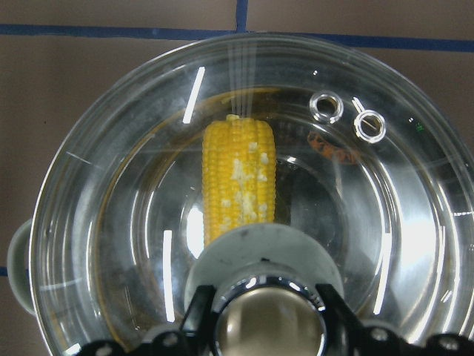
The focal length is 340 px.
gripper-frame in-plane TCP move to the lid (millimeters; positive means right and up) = (82, 56)
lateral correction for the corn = left
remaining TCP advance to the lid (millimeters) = 85
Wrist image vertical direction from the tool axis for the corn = up
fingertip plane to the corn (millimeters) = 70
